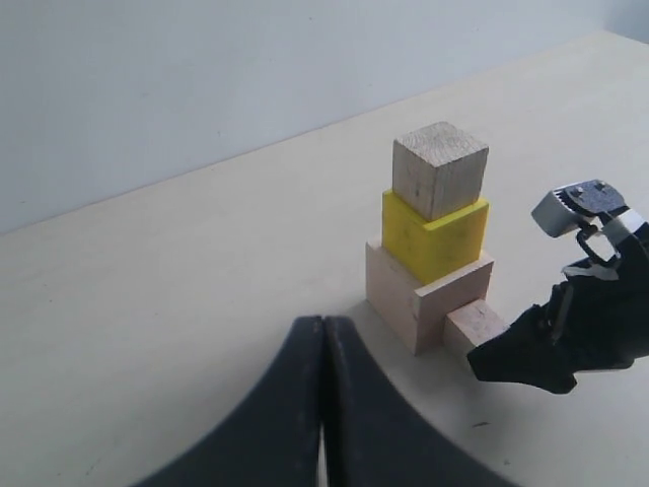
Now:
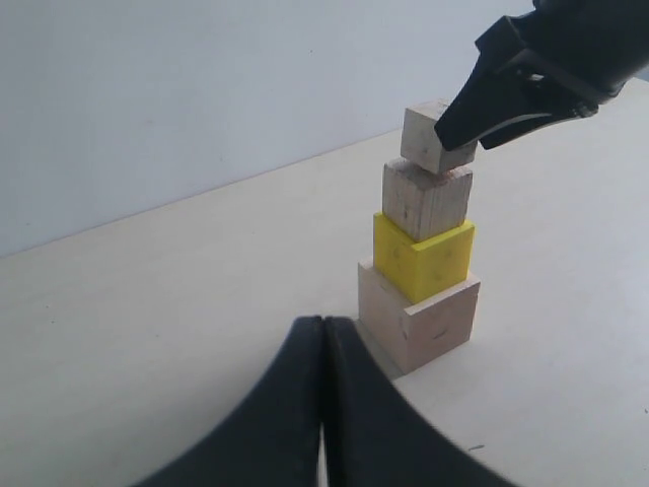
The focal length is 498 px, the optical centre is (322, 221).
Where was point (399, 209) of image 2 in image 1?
[409, 187]
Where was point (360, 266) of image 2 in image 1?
[368, 246]
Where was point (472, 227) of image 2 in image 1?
[486, 205]
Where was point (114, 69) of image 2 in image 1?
[105, 40]
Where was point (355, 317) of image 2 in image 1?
[362, 298]
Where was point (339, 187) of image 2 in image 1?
[343, 161]
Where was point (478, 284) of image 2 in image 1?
[491, 263]
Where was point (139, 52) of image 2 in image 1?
[131, 21]
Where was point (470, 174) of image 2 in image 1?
[485, 148]
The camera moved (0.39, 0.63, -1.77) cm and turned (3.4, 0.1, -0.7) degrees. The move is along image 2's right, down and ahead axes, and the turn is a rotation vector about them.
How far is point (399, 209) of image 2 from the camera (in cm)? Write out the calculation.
In image 1: (409, 187)
Lens distortion: small
Without the rotation = (409, 187) rotated by (-3.4, -0.1, 0.7) degrees = (408, 218)
Parallax in x = 408 - 399 = 9 px, too small to triangulate
Depth by eye ~ 36.7 cm
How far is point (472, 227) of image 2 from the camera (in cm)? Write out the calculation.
In image 1: (486, 205)
Lens distortion: small
Without the rotation = (486, 205) rotated by (-3.4, -0.1, 0.7) degrees = (485, 237)
Parallax in x = 485 - 472 = 13 px
Pixels from centre = 485 - 322 = 163 px
Depth = (focal length * move right - pixels from centre * move ahead) / parallax = (498 * 0.39 - 163 * (-1.77)) / 13 = (194.22 - (-288.51)) / 13 = 482.73 / 13 = 37.1 cm
